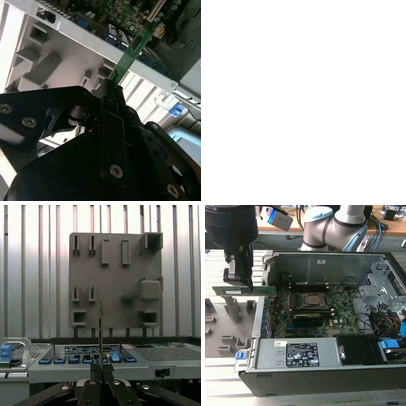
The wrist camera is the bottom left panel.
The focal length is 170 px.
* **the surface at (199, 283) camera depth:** 40.7 cm.
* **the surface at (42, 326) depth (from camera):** 36.7 cm.
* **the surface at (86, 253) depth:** 37.7 cm.
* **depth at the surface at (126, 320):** 38.2 cm.
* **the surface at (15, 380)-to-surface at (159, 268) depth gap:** 19.6 cm.
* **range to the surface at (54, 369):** 20.5 cm.
